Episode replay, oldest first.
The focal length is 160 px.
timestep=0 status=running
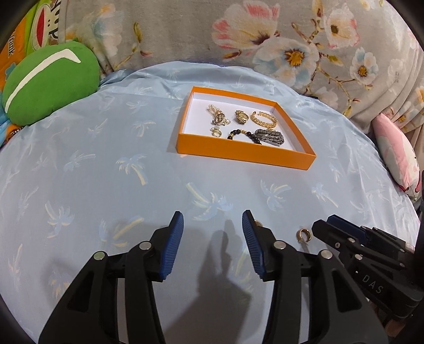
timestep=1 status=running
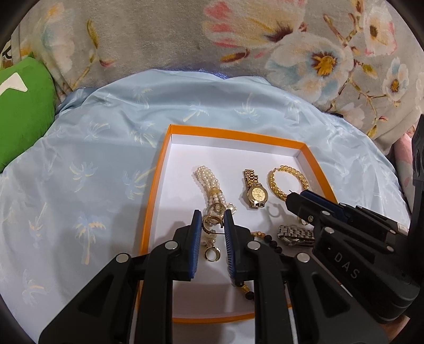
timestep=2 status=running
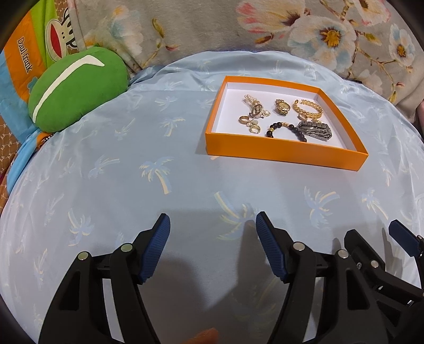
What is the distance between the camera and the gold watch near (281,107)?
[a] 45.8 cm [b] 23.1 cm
b
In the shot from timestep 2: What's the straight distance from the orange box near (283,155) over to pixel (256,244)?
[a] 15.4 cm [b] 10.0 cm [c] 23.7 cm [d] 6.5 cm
b
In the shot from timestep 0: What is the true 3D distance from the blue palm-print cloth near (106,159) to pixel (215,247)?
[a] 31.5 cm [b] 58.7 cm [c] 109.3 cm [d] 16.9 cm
d
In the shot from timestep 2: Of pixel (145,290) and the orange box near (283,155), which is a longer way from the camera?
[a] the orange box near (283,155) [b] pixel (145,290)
a
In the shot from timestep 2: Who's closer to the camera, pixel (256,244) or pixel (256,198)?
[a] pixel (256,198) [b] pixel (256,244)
b
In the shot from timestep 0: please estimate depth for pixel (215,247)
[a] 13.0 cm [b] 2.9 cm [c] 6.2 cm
a
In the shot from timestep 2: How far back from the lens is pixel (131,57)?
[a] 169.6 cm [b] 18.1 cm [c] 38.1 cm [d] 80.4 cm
c
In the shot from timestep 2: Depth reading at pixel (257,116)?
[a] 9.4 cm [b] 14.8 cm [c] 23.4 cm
c
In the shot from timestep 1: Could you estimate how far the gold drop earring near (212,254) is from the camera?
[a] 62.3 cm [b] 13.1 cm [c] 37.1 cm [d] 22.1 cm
b
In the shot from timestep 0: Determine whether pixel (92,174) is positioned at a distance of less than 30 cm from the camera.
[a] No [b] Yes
b
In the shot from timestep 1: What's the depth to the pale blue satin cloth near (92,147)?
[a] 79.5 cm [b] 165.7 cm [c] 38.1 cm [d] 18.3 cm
d
